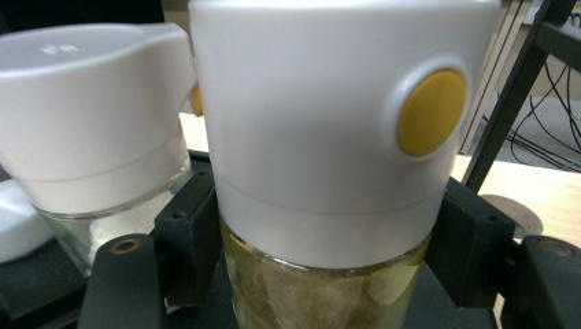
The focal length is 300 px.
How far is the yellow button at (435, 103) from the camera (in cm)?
3.5
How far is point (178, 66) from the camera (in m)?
0.106
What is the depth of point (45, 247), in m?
0.190
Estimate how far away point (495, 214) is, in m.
0.066
